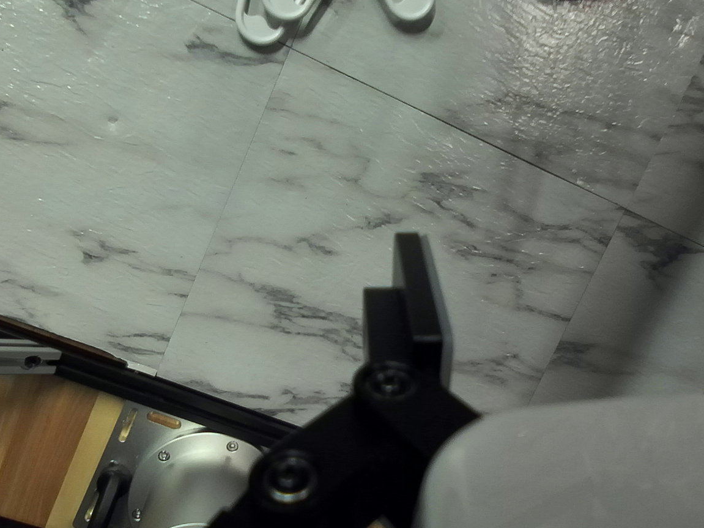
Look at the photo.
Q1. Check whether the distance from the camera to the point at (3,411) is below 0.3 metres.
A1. No

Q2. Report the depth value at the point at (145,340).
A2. ~0.52 metres

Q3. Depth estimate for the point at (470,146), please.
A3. ~0.53 metres

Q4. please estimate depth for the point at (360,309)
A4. ~0.54 metres

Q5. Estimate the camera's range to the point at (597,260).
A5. ~0.57 metres

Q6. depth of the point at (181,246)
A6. ~0.51 metres

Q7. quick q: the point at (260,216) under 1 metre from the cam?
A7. Yes

